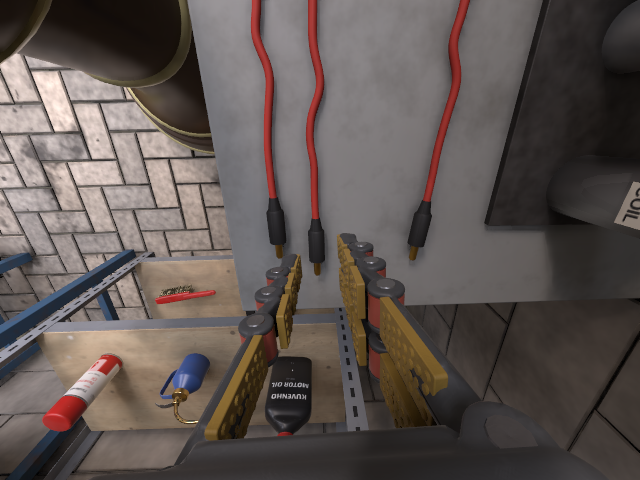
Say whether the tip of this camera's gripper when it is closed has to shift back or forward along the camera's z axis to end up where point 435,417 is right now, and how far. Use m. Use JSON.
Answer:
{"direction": "back", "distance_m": 0.108}

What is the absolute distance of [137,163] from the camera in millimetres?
1028

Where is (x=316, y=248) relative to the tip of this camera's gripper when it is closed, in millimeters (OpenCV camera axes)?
(-4, -15, 83)

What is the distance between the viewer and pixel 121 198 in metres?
1.082

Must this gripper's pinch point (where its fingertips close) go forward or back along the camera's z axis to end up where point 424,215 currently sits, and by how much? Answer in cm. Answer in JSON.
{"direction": "forward", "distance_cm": 7.2}

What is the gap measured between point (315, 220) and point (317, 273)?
6.0 centimetres

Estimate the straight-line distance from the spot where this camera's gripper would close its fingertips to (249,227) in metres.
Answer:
0.122

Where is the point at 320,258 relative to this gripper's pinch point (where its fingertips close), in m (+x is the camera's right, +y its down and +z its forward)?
(0.000, -0.005, 0.088)

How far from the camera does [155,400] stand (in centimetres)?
81.7

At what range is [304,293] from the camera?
29.0 cm

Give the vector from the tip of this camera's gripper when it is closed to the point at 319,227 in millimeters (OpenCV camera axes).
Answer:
(-1, -36, 78)

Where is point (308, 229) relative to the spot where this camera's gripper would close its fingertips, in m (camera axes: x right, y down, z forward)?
(-0.012, -0.035, 0.092)

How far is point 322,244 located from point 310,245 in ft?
0.040

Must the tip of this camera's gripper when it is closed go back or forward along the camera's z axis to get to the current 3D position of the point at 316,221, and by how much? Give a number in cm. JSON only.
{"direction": "forward", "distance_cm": 7.6}

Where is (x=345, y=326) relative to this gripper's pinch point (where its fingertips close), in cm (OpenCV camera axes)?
(7.0, 21.5, 52.2)

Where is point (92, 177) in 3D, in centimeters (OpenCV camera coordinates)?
(-95.5, -26.2, 104.6)

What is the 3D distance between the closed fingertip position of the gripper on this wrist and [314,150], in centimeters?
11.9

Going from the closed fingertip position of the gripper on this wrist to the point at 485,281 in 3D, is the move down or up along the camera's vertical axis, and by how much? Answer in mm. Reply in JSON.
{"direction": "down", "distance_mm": 24}

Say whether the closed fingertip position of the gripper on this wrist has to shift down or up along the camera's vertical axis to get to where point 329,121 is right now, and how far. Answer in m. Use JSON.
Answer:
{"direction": "up", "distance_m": 0.129}
